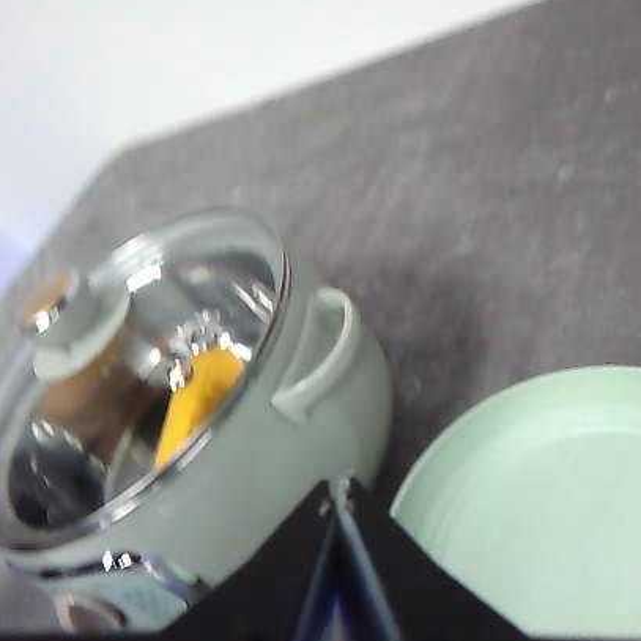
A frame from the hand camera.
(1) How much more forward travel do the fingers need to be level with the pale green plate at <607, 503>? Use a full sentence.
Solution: Ignoring sideways offset, the pale green plate at <607, 503> is ahead of the fingertips along the gripper's axis by 0.183 meters.
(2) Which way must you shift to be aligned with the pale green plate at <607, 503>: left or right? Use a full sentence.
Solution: In this image, the pale green plate at <607, 503> sits on the gripper's right.
